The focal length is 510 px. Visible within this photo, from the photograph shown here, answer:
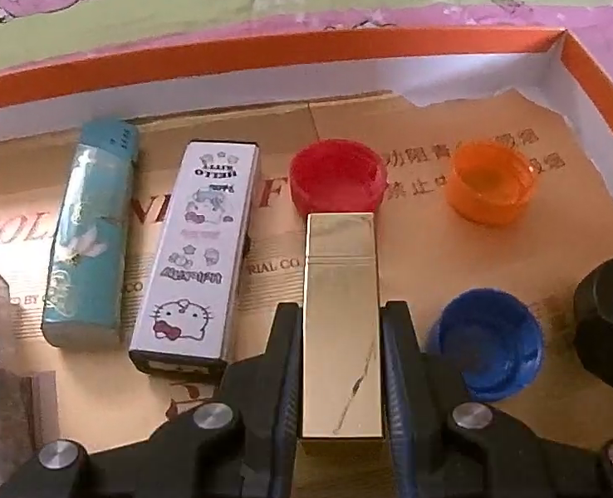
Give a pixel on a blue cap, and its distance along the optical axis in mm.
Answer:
(487, 341), 131 mm

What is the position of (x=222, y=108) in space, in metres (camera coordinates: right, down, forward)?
(-0.032, -0.052, 0.185)

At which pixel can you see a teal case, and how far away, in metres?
[93, 237], 0.139 metres

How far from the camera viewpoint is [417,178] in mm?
171

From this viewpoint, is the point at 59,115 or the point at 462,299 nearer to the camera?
the point at 462,299

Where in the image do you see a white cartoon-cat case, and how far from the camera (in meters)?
[197, 262], 0.135 meters

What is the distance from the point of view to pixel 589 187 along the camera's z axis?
16.9 centimetres

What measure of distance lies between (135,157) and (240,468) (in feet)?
0.394

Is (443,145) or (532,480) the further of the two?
(443,145)

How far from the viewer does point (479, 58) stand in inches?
7.36

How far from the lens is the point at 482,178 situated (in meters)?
0.164

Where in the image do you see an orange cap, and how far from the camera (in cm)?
(493, 181), 16.3 cm

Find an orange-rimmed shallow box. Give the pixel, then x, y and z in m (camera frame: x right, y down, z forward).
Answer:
[218, 51], at (-0.031, -0.067, 0.165)

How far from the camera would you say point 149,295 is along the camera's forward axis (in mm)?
128

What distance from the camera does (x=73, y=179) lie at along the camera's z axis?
0.496ft

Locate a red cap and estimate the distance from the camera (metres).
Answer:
(338, 177), 0.159 metres

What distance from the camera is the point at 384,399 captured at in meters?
0.111

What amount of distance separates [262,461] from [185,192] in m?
0.093

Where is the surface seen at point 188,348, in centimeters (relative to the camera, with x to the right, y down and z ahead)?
(-2.9, 2.4, 12.1)

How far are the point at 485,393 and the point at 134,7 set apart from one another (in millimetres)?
235

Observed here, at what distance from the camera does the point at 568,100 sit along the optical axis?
187 millimetres

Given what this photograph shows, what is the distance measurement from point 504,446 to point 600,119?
0.155 metres

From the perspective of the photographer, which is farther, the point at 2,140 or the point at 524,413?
the point at 2,140
